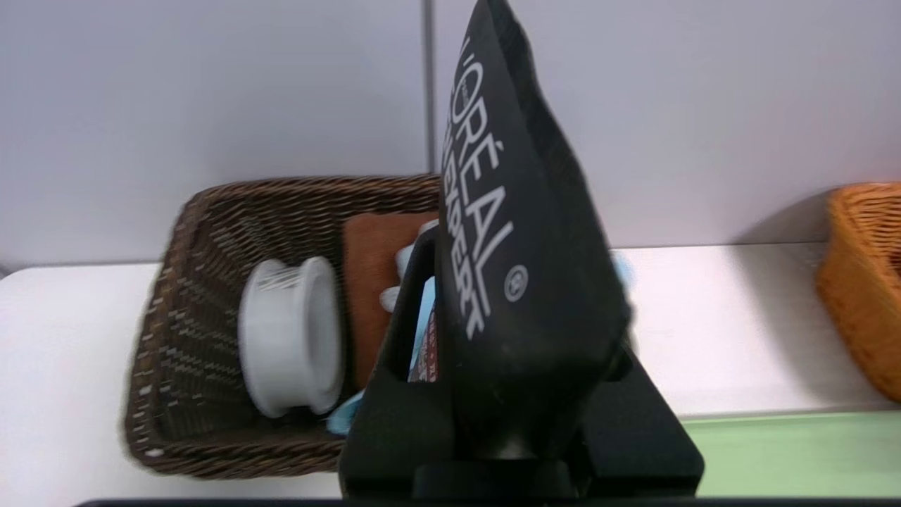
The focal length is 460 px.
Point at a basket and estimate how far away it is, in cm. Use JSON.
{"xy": [859, 277], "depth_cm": 34.7}
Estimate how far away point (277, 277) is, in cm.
29.0
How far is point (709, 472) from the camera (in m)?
0.328
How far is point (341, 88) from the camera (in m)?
0.295
